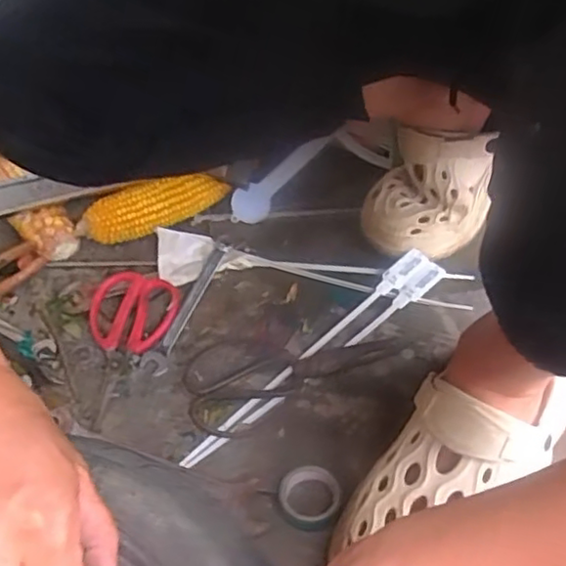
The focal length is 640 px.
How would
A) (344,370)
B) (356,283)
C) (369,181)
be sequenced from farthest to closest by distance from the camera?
1. (369,181)
2. (356,283)
3. (344,370)

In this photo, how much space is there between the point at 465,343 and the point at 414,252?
0.624ft

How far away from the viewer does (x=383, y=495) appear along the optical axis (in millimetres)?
436

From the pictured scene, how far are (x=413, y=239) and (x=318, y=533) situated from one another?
30.4cm

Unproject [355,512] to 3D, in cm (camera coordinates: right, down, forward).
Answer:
(5.2, 16.4, 44.1)

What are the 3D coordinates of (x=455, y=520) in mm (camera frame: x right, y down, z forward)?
(70, 97, 249)

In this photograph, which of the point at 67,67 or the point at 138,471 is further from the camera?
the point at 67,67

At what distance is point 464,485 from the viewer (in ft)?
1.41

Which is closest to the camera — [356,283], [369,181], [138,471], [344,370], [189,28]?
[138,471]

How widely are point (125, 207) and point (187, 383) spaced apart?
208 millimetres

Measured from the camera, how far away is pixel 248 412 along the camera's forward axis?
1.800 ft

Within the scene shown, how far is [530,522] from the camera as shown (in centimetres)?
22.8

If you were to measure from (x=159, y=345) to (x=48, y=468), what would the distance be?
0.33 meters

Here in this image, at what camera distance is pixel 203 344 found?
0.60 meters

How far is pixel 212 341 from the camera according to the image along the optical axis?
0.60 metres

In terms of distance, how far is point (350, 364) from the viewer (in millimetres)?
572

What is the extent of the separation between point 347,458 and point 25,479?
310 mm

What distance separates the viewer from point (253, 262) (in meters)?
0.65

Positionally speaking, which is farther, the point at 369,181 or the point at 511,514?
the point at 369,181

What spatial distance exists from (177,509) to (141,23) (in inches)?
12.62

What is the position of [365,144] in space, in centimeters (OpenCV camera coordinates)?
(9.3, -15.5, 72.1)

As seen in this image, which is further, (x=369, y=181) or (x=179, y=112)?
(x=369, y=181)

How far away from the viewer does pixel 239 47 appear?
1.485 ft
